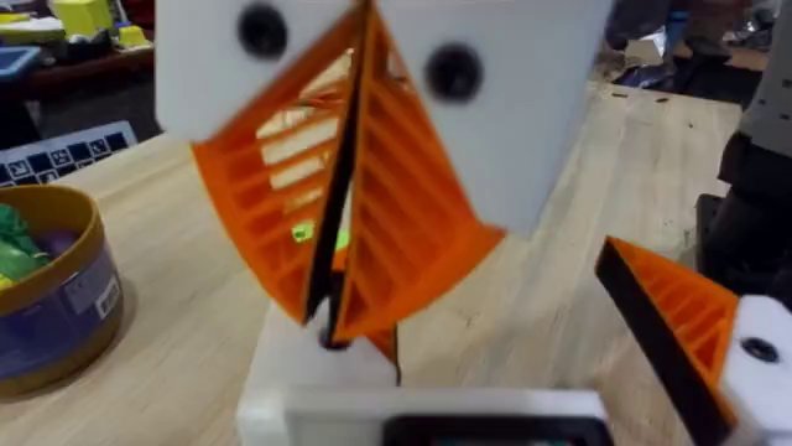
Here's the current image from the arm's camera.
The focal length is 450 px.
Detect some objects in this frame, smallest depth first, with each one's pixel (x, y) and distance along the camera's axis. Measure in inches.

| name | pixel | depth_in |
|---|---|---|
| white device with screen | [297, 392] | 4.1 |
| blue and yellow container | [55, 321] | 11.7 |
| checkered calibration board | [45, 161] | 52.1 |
| yellow plastic object | [129, 36] | 56.7 |

